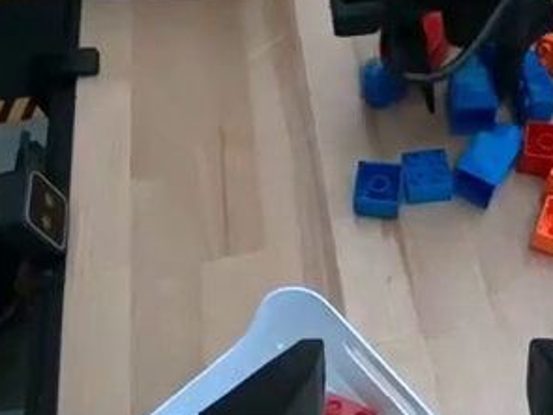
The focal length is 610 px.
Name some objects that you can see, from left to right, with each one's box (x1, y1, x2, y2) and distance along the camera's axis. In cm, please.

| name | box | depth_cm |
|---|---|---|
| blue toy brick | [352, 161, 401, 218] | 42.4 |
| blue toy brick | [401, 148, 454, 205] | 42.6 |
| blue toy brick | [454, 124, 521, 208] | 42.1 |

